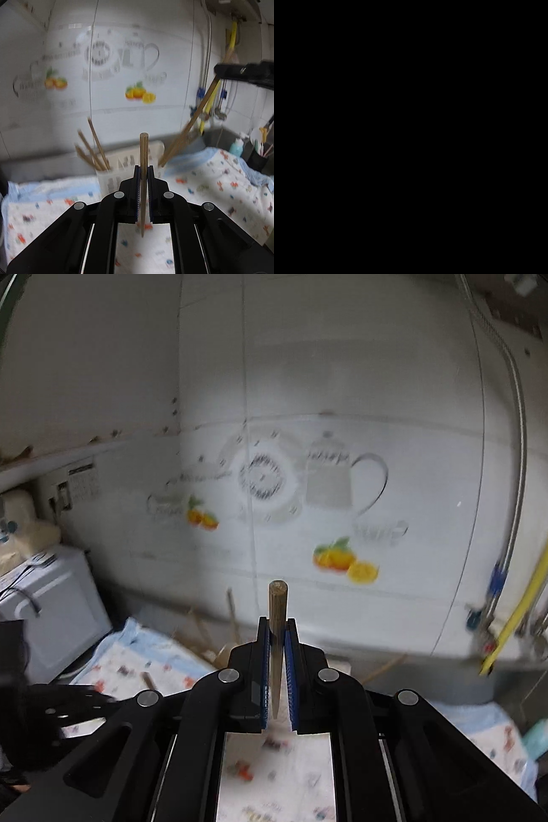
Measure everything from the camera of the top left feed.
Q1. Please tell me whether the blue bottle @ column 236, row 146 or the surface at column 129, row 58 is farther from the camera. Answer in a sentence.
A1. Of the pair the blue bottle @ column 236, row 146 and the surface at column 129, row 58, the one farther out is the blue bottle @ column 236, row 146.

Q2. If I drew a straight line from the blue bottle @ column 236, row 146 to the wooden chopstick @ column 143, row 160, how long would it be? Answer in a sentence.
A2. distance from the blue bottle @ column 236, row 146 to the wooden chopstick @ column 143, row 160 is roughly 22.8 in

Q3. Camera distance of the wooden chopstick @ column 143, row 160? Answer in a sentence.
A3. Along the camera's viewing axis, the wooden chopstick @ column 143, row 160 is 4.6 in out.

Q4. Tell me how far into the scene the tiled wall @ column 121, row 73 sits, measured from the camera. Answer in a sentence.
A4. From the viewpoint of this photo, the tiled wall @ column 121, row 73 is 12.6 in away.

